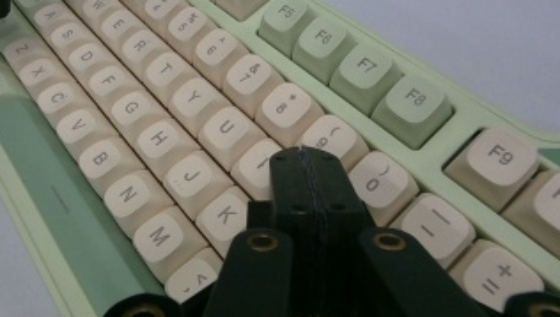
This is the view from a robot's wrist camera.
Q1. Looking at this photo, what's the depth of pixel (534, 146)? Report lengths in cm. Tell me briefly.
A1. Relative to the camera, pixel (534, 146) sits at a depth of 11.3 centimeters.

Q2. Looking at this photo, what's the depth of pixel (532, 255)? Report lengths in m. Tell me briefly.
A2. The distance between the lens and pixel (532, 255) is 0.100 meters.

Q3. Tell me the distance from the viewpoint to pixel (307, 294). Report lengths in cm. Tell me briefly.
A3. Along the camera's viewing axis, pixel (307, 294) is 7.8 centimeters out.

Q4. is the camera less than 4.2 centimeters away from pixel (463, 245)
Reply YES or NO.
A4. NO

